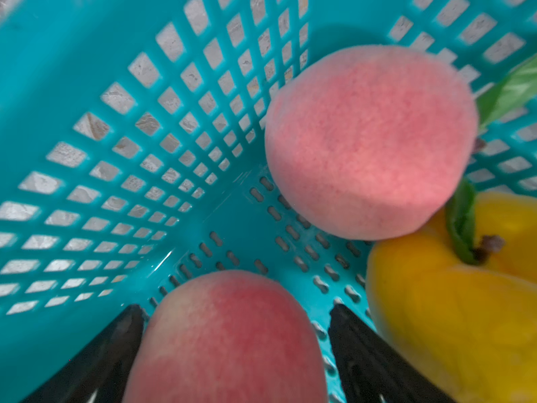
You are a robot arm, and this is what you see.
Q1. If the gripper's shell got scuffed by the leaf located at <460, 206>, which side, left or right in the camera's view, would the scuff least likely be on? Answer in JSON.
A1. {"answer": "left"}

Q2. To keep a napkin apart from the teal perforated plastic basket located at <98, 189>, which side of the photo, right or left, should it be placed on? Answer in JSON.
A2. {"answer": "right"}

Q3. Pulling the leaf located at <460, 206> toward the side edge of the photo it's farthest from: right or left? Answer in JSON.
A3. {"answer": "left"}

